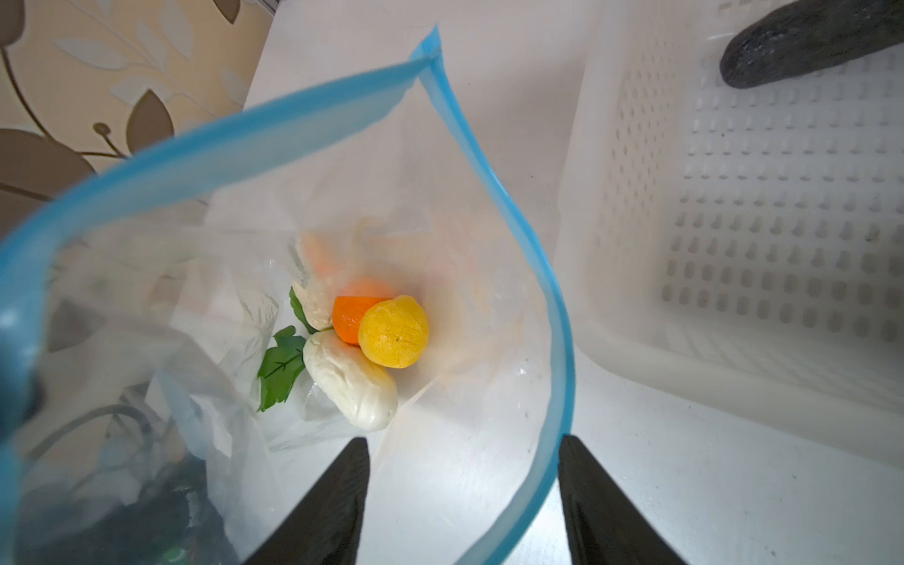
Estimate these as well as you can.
### To set a cup down right next to the dark vegetable seen at (814,34), which side of the image should it go on, left or right?
Right.

### Does dragging the white perforated plastic basket seen at (730,252) rightward take it away from the middle of the image?
Yes.

